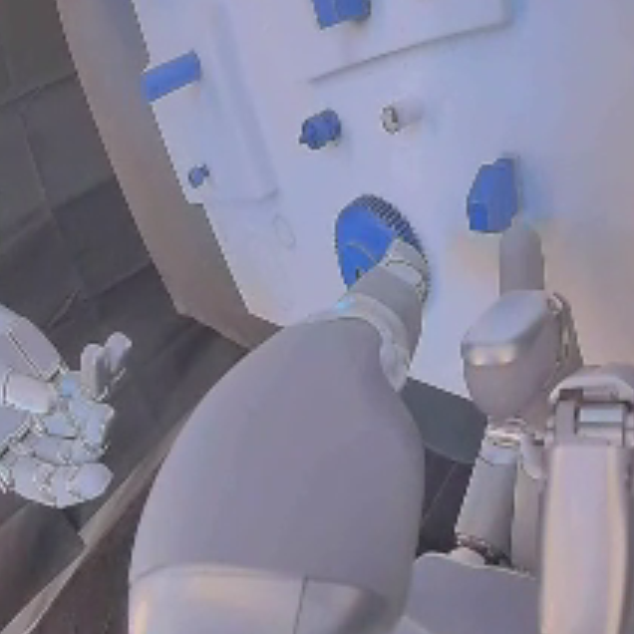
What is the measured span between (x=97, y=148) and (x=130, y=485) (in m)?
0.781

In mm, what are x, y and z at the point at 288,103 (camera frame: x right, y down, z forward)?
(-19, -95, 221)

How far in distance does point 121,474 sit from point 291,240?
1202 mm

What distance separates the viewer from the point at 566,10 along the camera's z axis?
0.308 ft

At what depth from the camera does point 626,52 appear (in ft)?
0.281

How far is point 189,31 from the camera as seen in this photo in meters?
0.260

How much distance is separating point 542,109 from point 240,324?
0.434m

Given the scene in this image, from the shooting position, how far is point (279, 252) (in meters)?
0.324

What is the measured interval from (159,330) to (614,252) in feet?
4.351

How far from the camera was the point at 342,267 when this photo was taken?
0.732ft

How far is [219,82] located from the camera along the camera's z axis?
0.247 meters

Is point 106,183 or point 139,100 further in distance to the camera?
point 106,183

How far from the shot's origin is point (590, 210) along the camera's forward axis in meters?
0.119

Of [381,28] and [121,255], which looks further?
[121,255]

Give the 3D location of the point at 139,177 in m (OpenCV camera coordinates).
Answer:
(-0.261, -0.155, 0.565)

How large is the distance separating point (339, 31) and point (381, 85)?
0.087 ft

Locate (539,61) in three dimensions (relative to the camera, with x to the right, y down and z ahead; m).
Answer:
(0.068, -0.069, 0.109)

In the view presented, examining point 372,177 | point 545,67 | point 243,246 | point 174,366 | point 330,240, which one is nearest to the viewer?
point 545,67

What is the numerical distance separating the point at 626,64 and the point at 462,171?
0.076m

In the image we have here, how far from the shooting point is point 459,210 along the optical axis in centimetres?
16.8

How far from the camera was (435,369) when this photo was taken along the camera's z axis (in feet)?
0.794

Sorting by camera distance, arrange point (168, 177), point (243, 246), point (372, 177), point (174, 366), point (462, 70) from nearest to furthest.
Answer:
point (462, 70) → point (372, 177) → point (243, 246) → point (168, 177) → point (174, 366)
